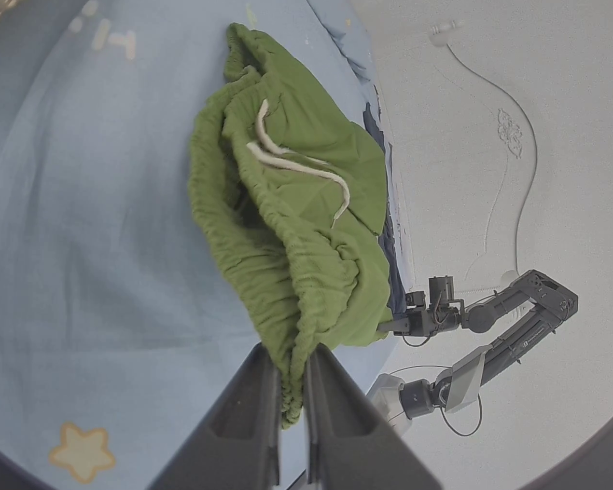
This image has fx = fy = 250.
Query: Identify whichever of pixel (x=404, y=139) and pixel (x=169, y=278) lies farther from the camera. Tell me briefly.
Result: Looks like pixel (x=404, y=139).
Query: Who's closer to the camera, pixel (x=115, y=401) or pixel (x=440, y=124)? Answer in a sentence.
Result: It's pixel (x=115, y=401).
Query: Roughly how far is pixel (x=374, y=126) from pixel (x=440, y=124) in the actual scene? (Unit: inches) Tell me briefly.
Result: 15.3 inches
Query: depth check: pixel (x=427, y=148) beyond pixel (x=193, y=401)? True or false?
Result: True
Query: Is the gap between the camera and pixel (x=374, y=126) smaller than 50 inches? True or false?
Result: True
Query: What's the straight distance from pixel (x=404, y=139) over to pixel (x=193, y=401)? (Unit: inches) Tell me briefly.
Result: Roughly 46.6 inches in a straight line.
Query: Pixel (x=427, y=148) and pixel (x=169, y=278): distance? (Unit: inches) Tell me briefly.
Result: 44.4 inches
